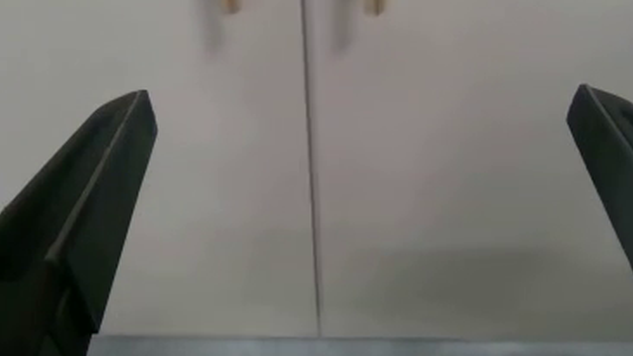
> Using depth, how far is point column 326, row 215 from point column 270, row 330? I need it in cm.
22.8 cm
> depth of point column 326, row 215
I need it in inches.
19.5 in
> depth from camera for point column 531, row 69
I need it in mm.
370 mm
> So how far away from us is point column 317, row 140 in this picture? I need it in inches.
16.7 in
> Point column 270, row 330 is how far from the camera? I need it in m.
0.661 m
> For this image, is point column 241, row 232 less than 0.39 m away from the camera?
No
